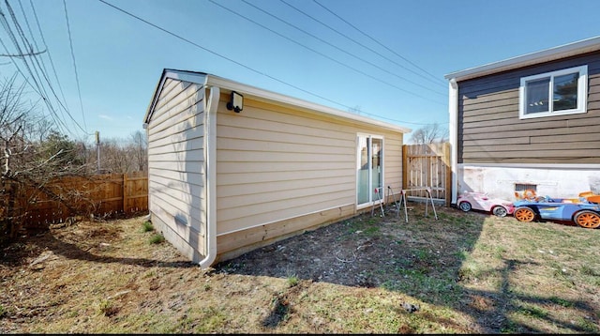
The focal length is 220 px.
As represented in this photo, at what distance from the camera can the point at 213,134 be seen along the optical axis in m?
2.93

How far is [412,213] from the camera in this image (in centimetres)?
579

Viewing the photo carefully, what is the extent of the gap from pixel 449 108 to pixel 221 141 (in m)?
6.65

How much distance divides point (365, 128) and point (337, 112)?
1367mm

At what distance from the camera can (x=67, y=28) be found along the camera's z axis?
505 cm

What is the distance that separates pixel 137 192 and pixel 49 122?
121 inches

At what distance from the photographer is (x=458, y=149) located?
6.36 metres

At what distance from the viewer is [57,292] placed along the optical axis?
2.68m

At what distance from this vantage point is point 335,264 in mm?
3086

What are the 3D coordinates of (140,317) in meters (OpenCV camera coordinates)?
(-1.52, 1.42, 2.10)

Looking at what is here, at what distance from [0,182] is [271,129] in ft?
16.1

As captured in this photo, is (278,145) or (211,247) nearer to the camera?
(211,247)

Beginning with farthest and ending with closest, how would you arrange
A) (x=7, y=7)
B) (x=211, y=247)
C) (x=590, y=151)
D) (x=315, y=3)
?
(x=315, y=3) → (x=590, y=151) → (x=7, y=7) → (x=211, y=247)

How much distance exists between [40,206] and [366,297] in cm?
755

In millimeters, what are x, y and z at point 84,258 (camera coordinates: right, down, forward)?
(-3536, 1487, 3635)

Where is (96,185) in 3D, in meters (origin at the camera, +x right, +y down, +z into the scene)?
(-5.77, 0.49, 6.25)

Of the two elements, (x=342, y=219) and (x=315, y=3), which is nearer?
(x=342, y=219)

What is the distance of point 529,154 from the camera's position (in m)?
5.37

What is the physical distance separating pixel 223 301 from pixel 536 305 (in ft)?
10.1

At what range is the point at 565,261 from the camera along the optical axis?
3027 millimetres

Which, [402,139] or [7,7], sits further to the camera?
[402,139]

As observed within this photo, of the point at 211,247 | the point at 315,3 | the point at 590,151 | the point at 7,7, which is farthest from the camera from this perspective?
the point at 315,3

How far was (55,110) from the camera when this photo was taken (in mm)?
6418
